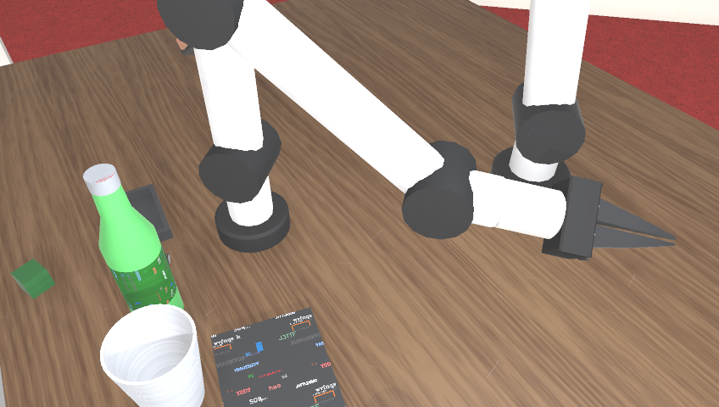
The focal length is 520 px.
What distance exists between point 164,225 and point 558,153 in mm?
577

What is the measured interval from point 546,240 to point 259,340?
0.37m

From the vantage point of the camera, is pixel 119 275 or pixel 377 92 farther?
pixel 377 92

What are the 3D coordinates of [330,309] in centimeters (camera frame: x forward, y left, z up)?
(67.4, 3.8, -13.7)

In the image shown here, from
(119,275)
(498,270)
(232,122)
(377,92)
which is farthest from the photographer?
(377,92)

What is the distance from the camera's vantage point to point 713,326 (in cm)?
66.0

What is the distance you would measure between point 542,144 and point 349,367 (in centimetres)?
40.9

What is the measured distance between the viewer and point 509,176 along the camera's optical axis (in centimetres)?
81.7

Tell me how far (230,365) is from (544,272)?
1.418 feet

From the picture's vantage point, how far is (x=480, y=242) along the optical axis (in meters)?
0.76

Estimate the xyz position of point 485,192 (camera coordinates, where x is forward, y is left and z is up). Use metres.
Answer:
(0.596, -0.144, 0.013)

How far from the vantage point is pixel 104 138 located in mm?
943

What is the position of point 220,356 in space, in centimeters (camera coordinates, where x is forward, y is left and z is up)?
(60.5, 16.2, -17.7)

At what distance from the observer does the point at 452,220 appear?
595 mm

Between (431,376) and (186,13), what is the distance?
1.552ft

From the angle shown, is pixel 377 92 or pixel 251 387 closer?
pixel 251 387

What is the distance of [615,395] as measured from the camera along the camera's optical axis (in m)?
0.59

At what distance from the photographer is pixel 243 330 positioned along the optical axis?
0.63 metres

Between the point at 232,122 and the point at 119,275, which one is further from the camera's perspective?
the point at 232,122

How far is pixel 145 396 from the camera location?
49.9cm

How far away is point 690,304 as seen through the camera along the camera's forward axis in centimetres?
68.4

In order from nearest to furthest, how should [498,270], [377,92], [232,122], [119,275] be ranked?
[119,275] < [232,122] < [498,270] < [377,92]

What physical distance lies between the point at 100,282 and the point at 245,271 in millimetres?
193
